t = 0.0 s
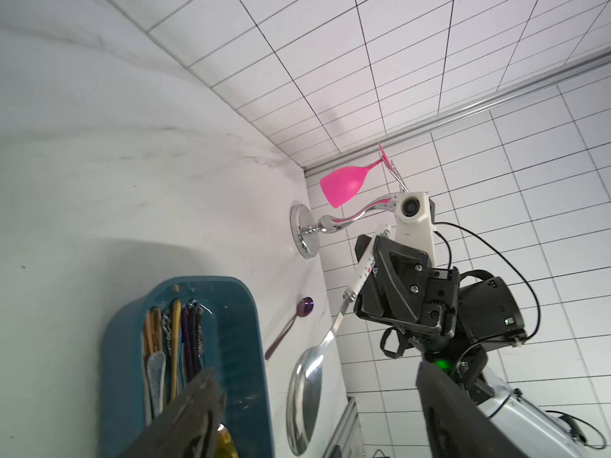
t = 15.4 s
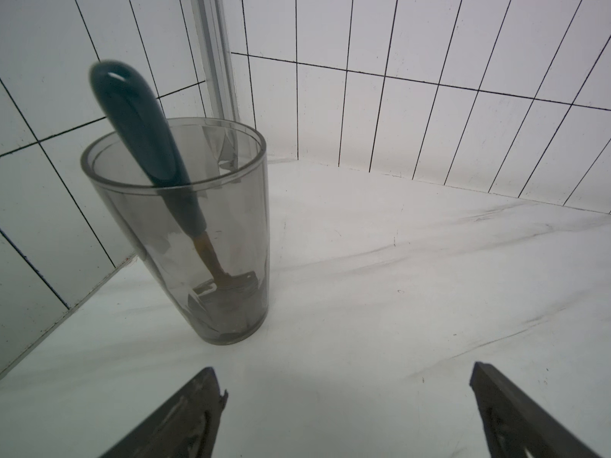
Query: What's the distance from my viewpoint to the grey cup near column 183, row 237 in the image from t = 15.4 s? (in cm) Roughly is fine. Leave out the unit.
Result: 13
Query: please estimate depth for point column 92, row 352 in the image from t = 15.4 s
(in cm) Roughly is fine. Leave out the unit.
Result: 20
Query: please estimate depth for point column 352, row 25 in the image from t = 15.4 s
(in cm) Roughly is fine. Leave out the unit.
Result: 31
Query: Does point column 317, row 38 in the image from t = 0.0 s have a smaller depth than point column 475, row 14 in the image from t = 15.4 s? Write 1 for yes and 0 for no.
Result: 0
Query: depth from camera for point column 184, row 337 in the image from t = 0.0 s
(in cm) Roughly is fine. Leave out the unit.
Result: 30
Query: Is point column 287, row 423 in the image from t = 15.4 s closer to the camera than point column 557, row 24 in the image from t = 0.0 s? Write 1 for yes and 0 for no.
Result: 1
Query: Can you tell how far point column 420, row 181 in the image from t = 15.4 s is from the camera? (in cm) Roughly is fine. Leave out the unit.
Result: 39
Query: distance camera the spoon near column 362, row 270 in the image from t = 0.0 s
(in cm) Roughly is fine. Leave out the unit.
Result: 20
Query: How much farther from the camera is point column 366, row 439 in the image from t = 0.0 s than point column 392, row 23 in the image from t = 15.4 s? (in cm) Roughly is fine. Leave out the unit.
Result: 46
